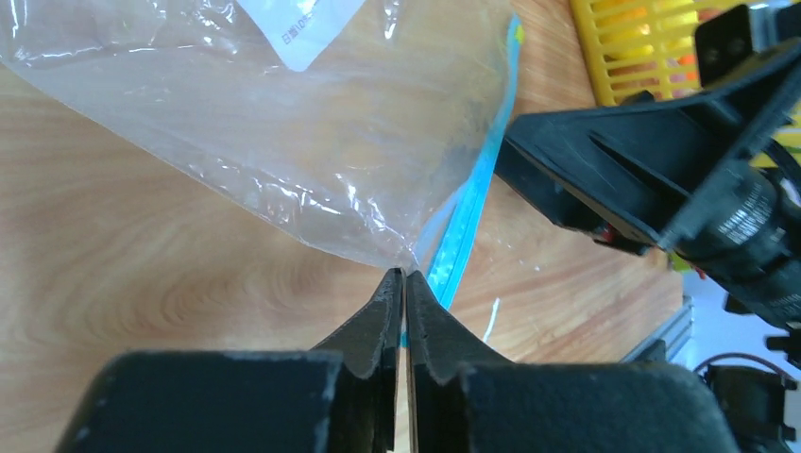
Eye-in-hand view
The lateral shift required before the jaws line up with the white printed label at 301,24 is 4.7 centimetres to the left.
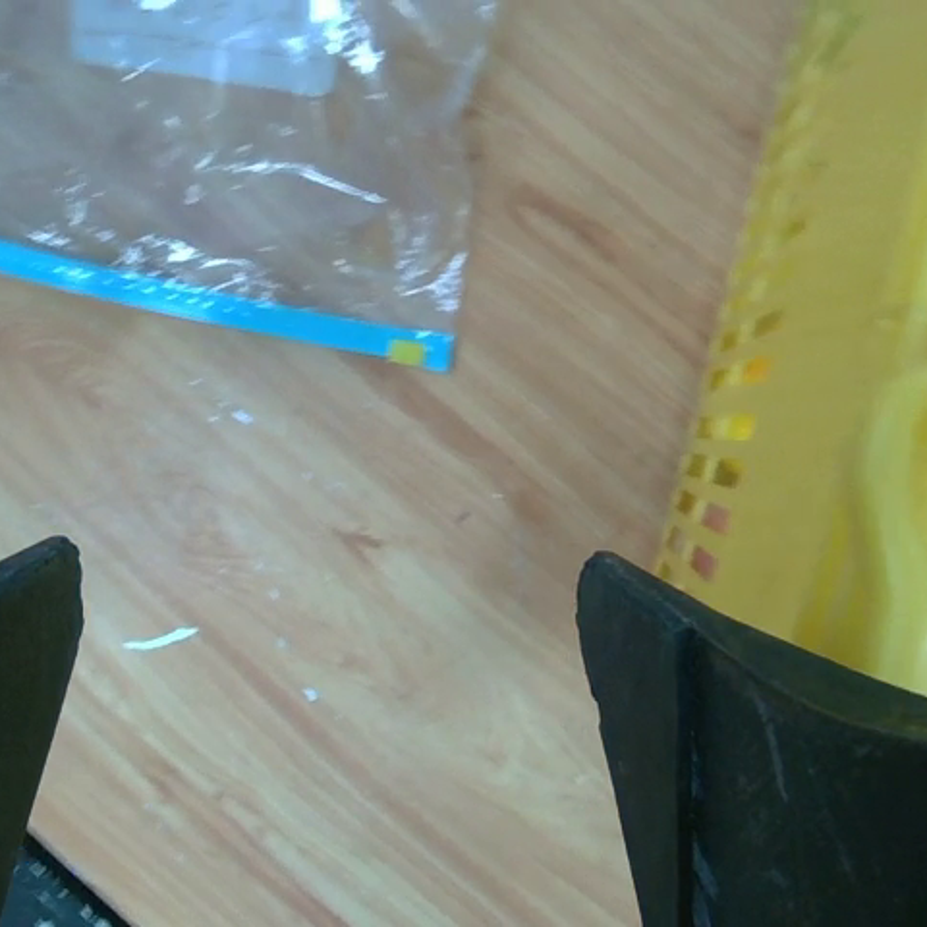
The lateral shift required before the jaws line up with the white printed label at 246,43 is 4.5 centimetres to the left.
